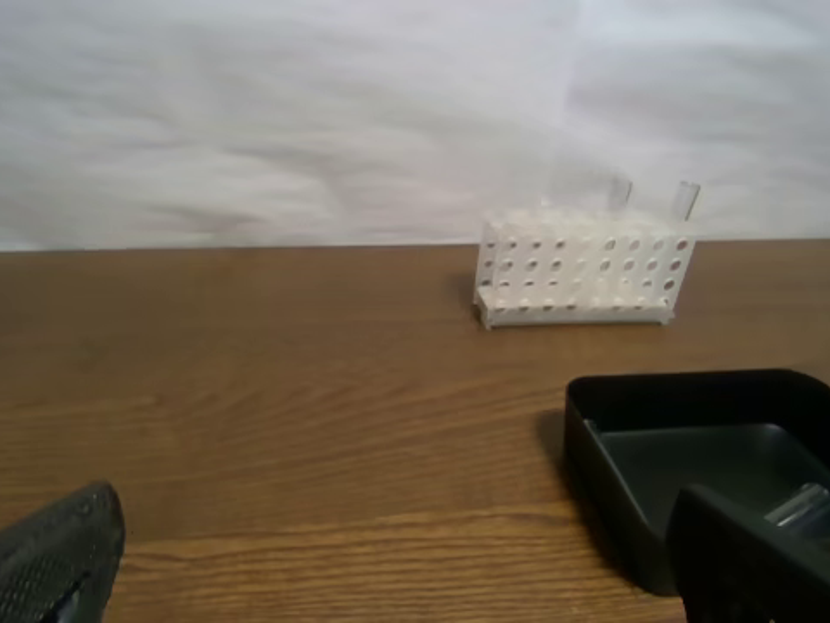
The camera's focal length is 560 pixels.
lateral gap from the jaws to the rack @ (585, 269): right: 14.4 centimeters
lateral gap from the jaws to the tray @ (697, 459): right: 18.6 centimeters
forward reach from the gripper tips to the tray @ (697, 459): 22.4 centimeters
remaining end effector advance to the rack @ (585, 269): 39.2 centimeters
